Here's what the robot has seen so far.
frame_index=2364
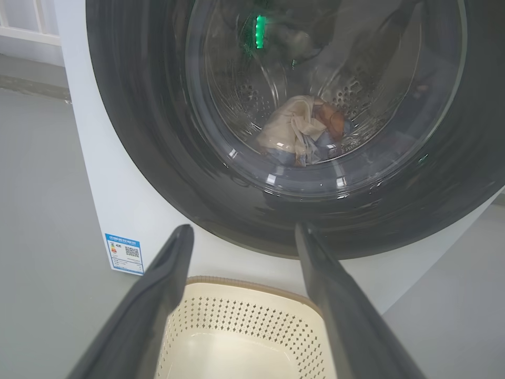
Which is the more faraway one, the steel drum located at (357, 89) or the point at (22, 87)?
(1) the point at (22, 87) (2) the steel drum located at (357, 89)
(1) the point at (22, 87)
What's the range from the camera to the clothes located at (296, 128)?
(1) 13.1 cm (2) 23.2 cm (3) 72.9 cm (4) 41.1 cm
(4) 41.1 cm
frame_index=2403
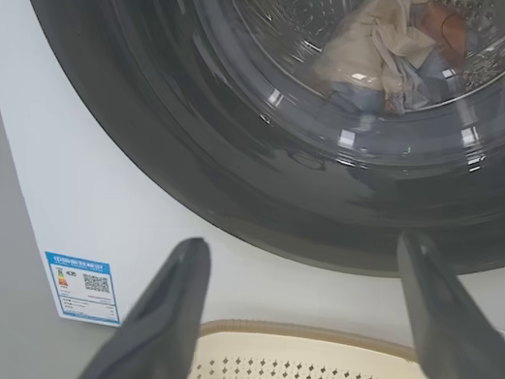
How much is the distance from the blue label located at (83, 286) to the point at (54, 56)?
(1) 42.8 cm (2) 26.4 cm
(2) 26.4 cm
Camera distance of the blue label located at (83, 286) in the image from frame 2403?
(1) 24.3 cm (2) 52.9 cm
(2) 52.9 cm
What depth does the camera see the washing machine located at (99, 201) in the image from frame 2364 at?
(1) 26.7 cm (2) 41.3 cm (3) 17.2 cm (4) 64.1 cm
(2) 41.3 cm
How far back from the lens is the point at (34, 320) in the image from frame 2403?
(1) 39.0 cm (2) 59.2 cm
(2) 59.2 cm
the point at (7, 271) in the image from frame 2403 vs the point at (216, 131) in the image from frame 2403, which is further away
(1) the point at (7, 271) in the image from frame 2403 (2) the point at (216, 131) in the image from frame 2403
(1) the point at (7, 271) in the image from frame 2403
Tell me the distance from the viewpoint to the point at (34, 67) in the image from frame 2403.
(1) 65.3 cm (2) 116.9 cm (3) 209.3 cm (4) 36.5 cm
(4) 36.5 cm
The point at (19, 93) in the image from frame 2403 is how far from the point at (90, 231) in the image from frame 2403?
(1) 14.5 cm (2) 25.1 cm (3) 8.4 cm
(1) 14.5 cm
